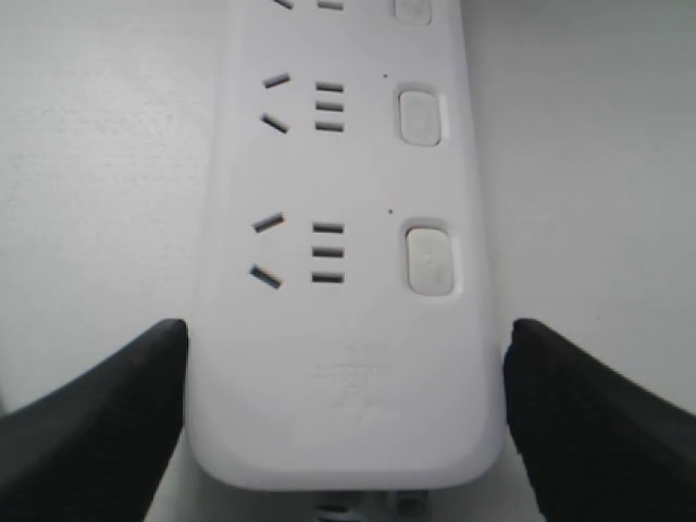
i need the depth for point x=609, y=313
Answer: 16.5 centimeters
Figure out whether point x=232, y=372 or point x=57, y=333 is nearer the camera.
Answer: point x=232, y=372
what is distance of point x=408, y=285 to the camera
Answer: 11.8 centimeters
